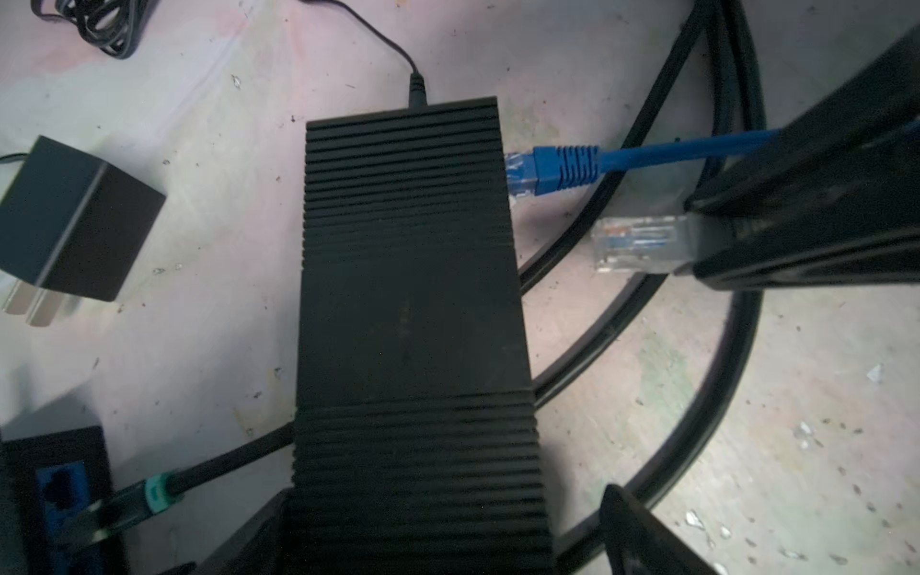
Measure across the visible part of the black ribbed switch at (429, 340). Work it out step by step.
True size ≈ 6.5 cm
Endpoints: (298, 347), (526, 335)
Size in pixels = √((526 - 298)² + (347 - 335)²) = 228 px
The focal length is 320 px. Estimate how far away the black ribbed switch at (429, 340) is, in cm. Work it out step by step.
Distance = focal length × true size / size in pixels = 320 × 6.5 / 228 = 9.1 cm
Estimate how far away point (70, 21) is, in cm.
15.5
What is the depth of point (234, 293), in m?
0.133
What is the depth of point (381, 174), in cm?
10.3
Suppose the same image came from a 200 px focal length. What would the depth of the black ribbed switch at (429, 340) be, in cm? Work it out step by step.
Distance = focal length × true size / size in pixels = 200 × 6.5 / 228 = 5.7 cm
